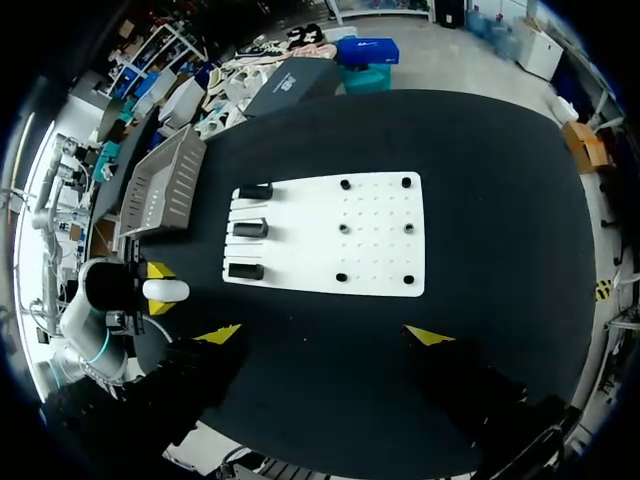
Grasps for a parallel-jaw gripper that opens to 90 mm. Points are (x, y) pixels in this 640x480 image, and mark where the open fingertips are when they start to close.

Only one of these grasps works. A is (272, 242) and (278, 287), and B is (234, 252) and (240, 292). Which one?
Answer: B

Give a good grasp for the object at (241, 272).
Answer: [[249, 285], [250, 257]]

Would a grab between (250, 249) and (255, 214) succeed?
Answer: Yes

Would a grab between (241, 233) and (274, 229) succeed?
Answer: No

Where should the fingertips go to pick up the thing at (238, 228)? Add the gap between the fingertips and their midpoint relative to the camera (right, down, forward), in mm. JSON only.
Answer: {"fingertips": [[255, 245], [258, 217]], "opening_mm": 42, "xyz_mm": [-100, -29, 299]}

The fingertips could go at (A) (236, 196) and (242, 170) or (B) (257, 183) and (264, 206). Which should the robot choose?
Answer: B

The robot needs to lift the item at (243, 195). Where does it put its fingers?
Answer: [[257, 207], [262, 182]]

